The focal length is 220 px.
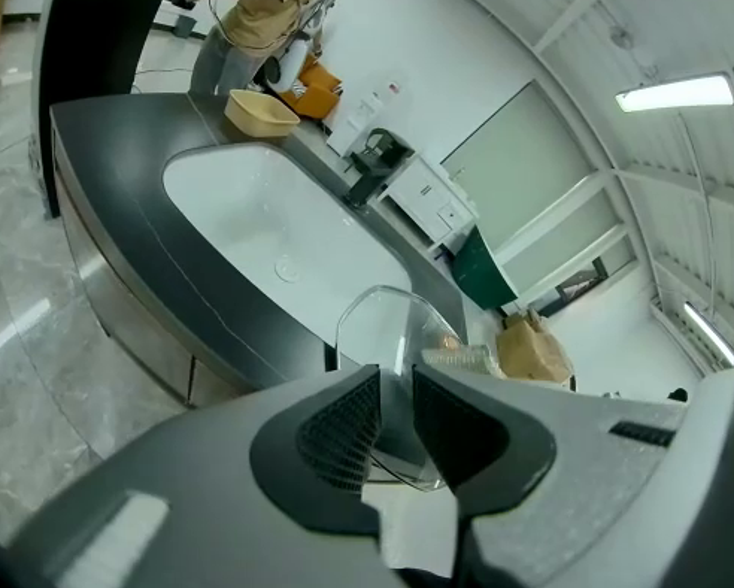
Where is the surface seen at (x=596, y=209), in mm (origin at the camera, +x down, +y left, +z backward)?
(-1120, -3357, -2142)

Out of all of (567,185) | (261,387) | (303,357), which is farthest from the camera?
(567,185)

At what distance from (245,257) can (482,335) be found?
2.803m

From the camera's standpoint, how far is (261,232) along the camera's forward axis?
1.496 ft

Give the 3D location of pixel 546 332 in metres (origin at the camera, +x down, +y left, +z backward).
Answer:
(0.628, -2.467, -2.577)

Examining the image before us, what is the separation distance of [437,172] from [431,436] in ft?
9.145

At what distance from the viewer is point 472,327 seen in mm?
2505

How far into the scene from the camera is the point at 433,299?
51.5 centimetres

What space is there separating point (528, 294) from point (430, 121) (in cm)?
309.0

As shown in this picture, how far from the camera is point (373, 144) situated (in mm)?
2502

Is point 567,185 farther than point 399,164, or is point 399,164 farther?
point 567,185

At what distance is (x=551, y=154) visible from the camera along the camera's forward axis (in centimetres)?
206.9

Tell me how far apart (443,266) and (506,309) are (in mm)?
1506

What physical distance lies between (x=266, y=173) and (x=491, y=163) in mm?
3141

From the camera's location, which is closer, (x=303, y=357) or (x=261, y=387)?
(x=261, y=387)

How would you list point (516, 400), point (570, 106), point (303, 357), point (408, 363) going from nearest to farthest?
point (516, 400) < point (303, 357) < point (408, 363) < point (570, 106)

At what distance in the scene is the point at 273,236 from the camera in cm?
47.8

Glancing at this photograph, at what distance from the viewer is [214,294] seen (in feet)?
0.678

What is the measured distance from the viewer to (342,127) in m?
2.390

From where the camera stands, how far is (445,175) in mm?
2490

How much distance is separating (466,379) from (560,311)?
4.507 meters

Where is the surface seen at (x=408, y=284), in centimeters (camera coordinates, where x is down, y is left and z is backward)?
(-2.1, -9.0, -49.0)

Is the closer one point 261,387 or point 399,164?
point 261,387
